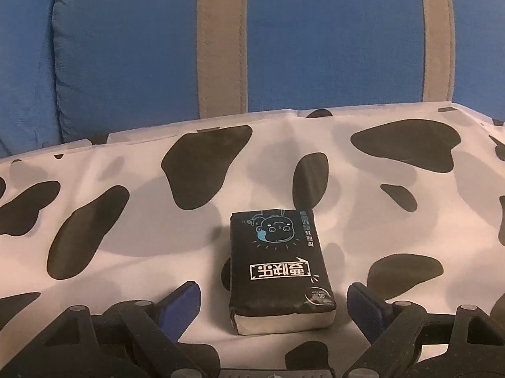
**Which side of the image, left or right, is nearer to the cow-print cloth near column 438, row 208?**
right

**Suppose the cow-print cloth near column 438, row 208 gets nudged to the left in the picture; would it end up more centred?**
yes

